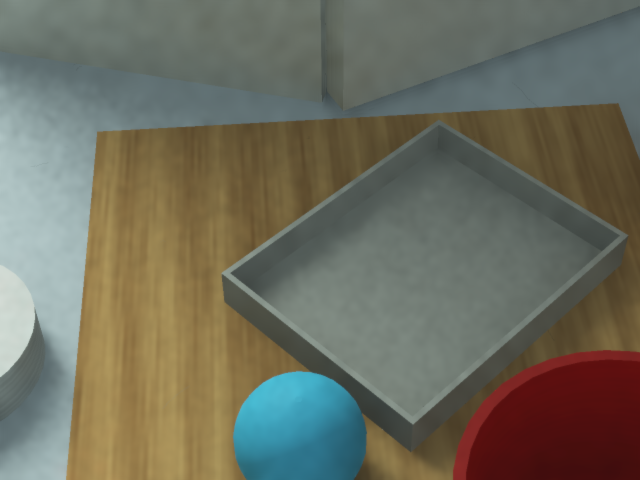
What is the Euclidean distance between the ball at (300, 430) and the tray at (423, 278)? Round it. Reply in plain English.
=> 4 inches
What is the Euclidean distance between the surface at (180, 13) and the surface at (558, 473)? Round it. Reply in plain English.
=> 10 inches
What is the Euclidean distance between the surface at (139, 236) and the surface at (520, 447)? Round it. Reply in plain English.
=> 7 inches
What is the Euclidean distance between the surface at (287, 394) and the surface at (418, 312)? Round it. Reply in plain English.
=> 3 inches
How far does the tray at (423, 278) lie from the point of view of this shot? Round it. Reply in plain English.
=> Around 17 inches.
